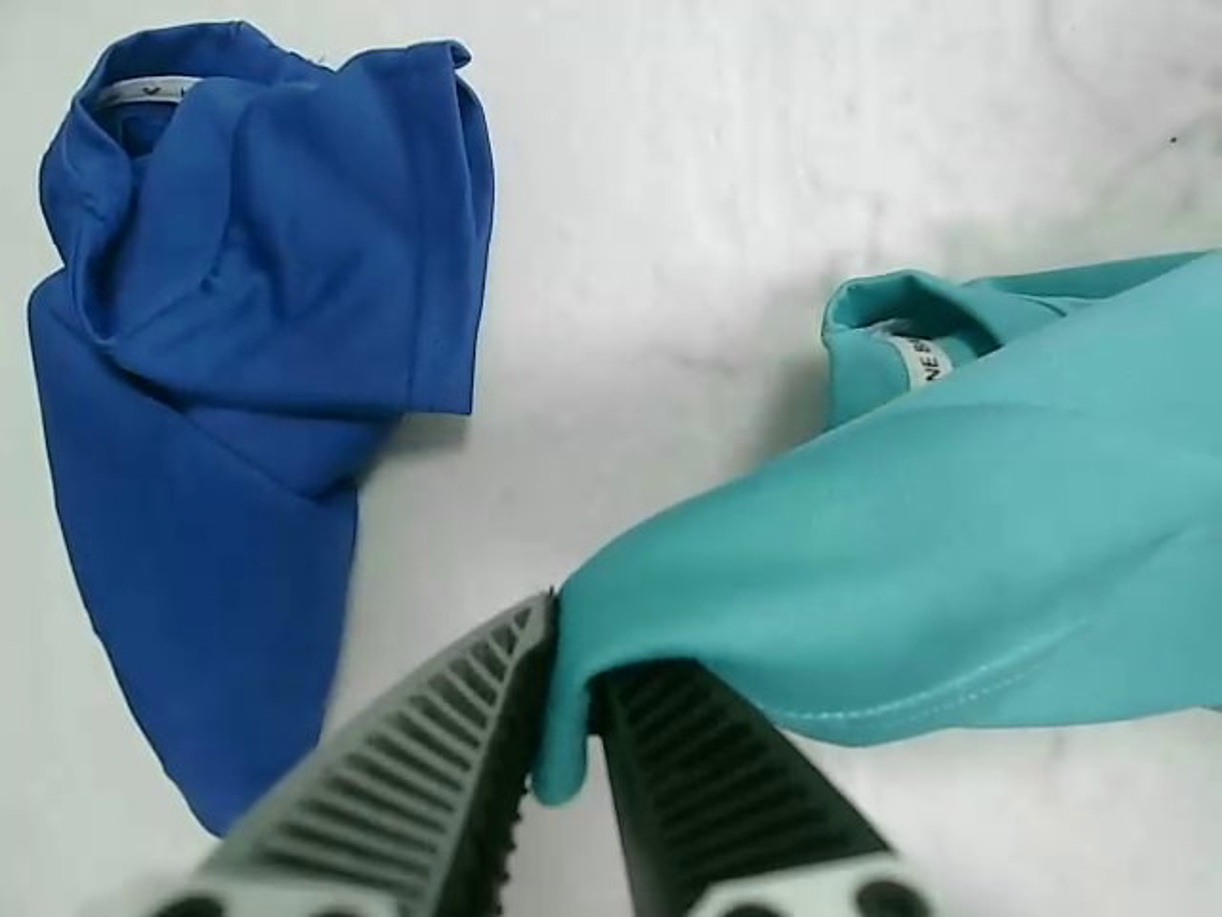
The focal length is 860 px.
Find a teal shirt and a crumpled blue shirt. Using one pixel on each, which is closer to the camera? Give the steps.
Teal shirt: at (953, 554), depth ≈ 11.8 cm
Crumpled blue shirt: at (247, 381), depth ≈ 23.7 cm
Depths: 11.8 < 23.7
Closer to the camera: teal shirt
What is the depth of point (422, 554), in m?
0.269
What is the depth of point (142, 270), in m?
0.250
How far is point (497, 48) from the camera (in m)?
0.261
